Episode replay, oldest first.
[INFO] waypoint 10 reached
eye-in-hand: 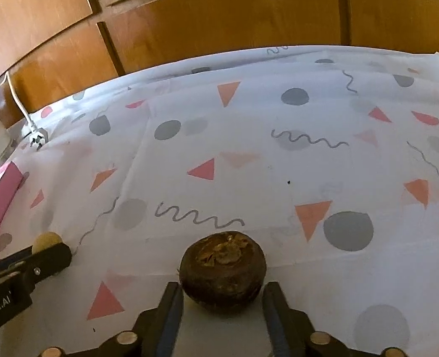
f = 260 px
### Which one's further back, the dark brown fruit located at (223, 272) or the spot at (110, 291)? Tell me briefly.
The spot at (110, 291) is further away.

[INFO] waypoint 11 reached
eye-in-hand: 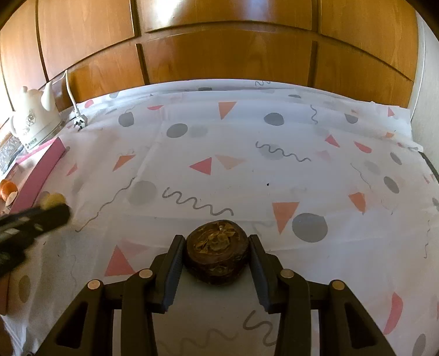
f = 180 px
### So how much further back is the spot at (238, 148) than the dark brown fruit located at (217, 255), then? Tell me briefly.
Something like 11.0 cm.

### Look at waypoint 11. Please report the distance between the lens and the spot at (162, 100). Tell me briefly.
That's 32.1 cm.

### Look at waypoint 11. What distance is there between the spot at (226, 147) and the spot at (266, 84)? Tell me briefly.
It's about 23.0 cm.

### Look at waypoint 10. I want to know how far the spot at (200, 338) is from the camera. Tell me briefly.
Depth: 10.7 cm.

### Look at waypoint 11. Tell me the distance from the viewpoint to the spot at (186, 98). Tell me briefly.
32.3 cm.

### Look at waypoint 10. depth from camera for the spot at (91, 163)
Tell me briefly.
26.0 cm.

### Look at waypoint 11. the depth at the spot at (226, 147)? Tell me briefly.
I'd estimate 20.8 cm.

